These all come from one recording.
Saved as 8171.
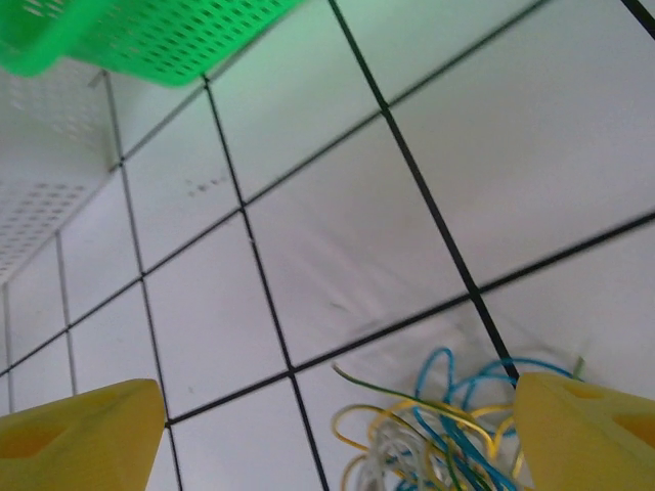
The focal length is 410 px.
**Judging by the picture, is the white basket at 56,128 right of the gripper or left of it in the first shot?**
Left

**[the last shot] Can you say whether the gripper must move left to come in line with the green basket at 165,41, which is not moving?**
Yes

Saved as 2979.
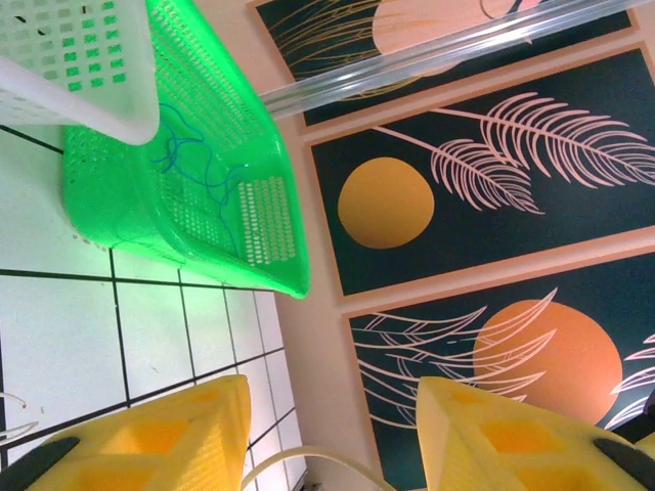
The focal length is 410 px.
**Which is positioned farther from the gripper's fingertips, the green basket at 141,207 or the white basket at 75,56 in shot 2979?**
The white basket

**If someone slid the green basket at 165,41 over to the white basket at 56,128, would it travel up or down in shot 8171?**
Down

